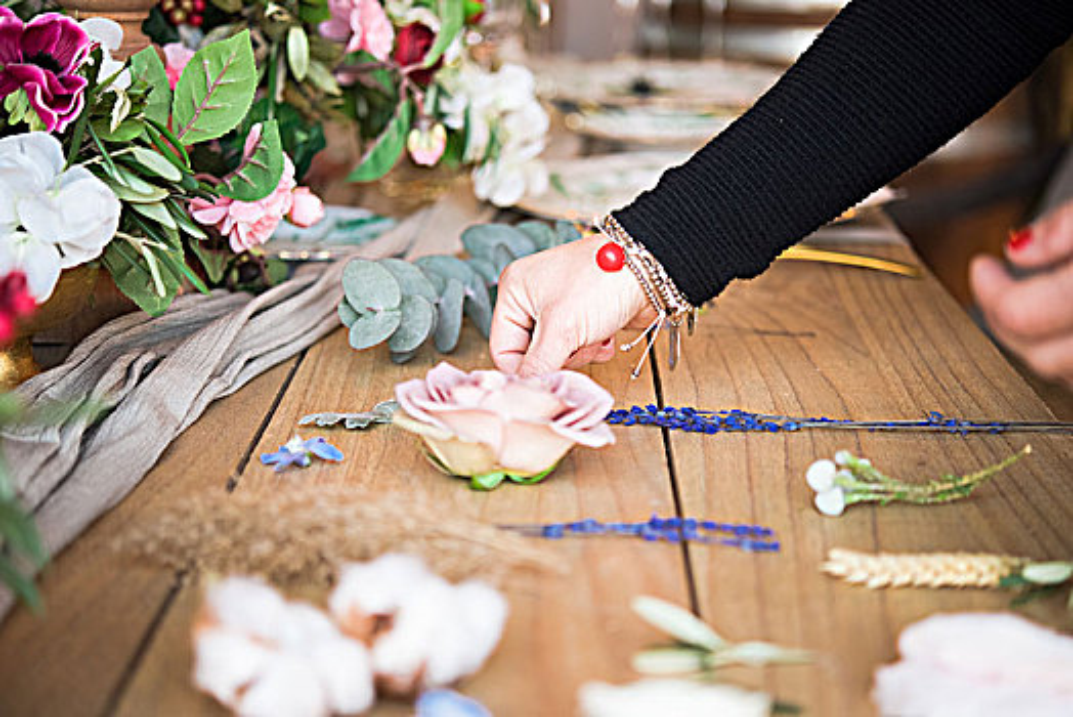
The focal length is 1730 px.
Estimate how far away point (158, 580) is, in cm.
60.9
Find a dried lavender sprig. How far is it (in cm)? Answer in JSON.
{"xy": [660, 531], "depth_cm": 64.4}
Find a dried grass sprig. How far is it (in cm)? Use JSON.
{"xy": [324, 535], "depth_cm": 60.7}
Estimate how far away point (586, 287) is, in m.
0.756
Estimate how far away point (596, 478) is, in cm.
68.8
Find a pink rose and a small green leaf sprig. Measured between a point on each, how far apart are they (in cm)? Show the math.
Pink rose: at (504, 418), depth ≈ 65.6 cm
Small green leaf sprig: at (437, 289), depth ≈ 84.1 cm
Difference in the image plane ≈ 6.7 cm
Depth difference = 84.1 − 65.6 = 18.5 cm
Straight-line distance = √(difference in the image plane² + depth difference²) = √(6.7² + 18.5²) = 19.7 cm
